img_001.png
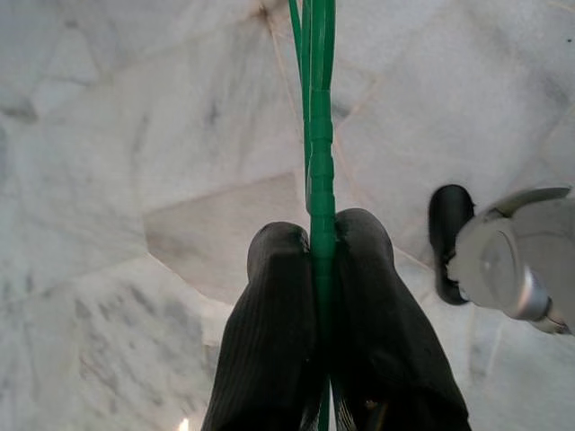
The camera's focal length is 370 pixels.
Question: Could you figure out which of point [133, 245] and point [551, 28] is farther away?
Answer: point [133, 245]

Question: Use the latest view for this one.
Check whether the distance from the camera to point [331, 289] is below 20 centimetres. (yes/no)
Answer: yes

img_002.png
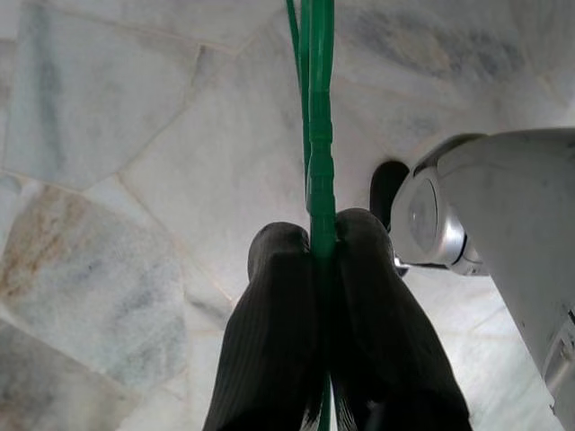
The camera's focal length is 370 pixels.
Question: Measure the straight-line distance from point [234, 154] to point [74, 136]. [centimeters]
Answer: 29.9 centimetres

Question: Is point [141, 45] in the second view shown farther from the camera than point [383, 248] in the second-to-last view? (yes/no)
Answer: yes

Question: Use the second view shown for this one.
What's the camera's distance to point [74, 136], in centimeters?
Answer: 65.9 centimetres

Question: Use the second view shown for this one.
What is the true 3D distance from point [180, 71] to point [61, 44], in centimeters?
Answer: 22.0 centimetres

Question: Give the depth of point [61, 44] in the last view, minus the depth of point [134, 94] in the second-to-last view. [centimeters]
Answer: -13.8 centimetres

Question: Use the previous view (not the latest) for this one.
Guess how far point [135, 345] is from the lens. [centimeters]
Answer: 78.3 centimetres

